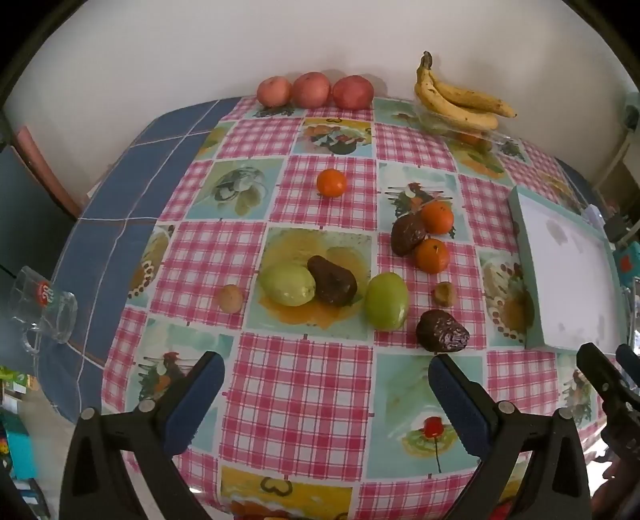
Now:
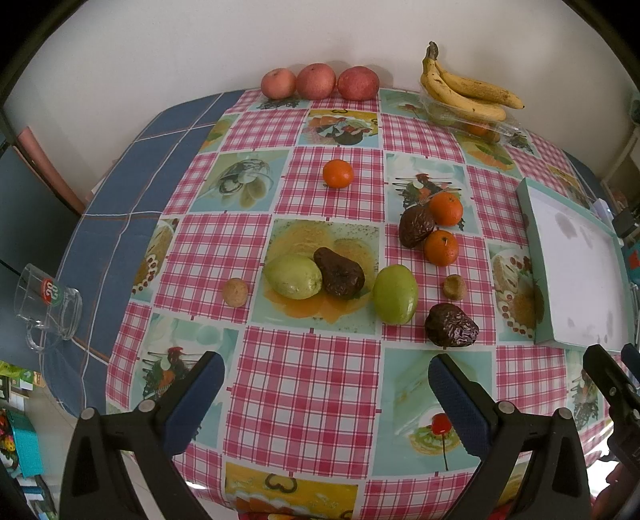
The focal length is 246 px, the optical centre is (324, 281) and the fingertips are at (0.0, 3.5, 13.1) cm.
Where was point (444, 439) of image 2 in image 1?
[436, 442]
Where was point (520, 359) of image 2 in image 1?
[511, 364]
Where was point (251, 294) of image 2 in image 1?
[246, 300]
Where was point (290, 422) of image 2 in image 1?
[285, 426]
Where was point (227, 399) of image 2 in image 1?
[222, 404]
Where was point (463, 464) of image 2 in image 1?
[456, 466]
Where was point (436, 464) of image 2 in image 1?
[429, 466]
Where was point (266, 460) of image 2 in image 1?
[261, 464]
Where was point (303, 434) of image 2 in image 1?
[298, 438]
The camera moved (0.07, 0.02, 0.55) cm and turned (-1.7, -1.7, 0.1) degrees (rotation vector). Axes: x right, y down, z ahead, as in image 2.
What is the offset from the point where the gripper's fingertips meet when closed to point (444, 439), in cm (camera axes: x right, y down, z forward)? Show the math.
Same point in image 1: (436, 442)
Lens distortion: too large to triangulate
Depth ~ 16.0 cm
Right of the camera ~ 10.3 cm
Down from the camera ~ 13.6 cm
From the fingertips = (right, down, depth) - fingertips = (10.3, 13.6, 16.0) - (0.0, 3.5, 13.1) = (10.3, 10.1, 2.9) cm
Is that point where the fingertips would close? no
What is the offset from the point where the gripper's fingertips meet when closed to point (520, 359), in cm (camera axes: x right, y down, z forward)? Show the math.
Same point in image 1: (511, 364)
Lens distortion: too large to triangulate
Depth ~ 18.4 cm
Right of the camera ~ 20.3 cm
Down from the camera ~ 8.1 cm
From the fingertips = (right, down, depth) - fingertips = (20.3, 8.1, 18.4) - (0.0, 3.5, 13.1) = (20.3, 4.6, 5.3) cm
Is that point where the fingertips would close? no
